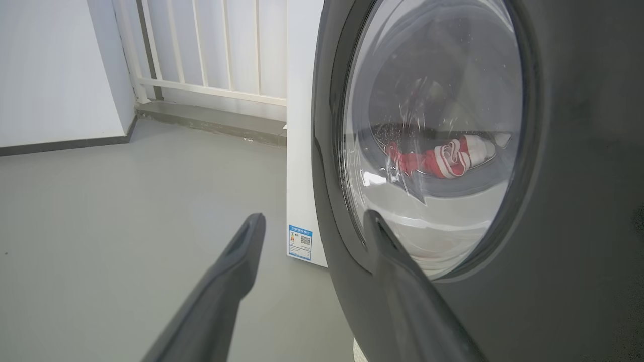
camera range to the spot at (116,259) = 622mm
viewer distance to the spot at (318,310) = 556mm
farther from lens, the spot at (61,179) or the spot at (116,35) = the spot at (116,35)
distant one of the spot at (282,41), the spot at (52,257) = the spot at (282,41)
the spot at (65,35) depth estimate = 967mm
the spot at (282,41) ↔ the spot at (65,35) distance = 914mm
